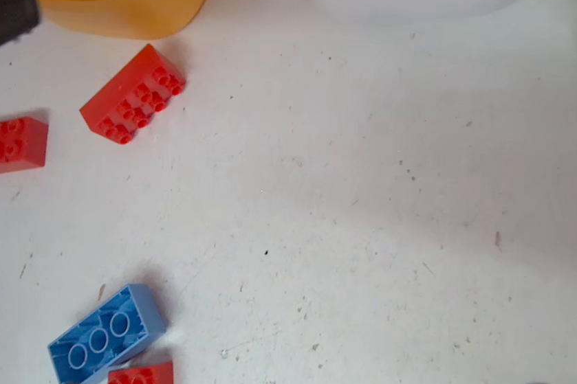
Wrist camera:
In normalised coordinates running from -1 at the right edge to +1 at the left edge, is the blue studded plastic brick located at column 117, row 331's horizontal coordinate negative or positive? positive
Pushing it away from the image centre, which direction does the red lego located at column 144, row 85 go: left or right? left
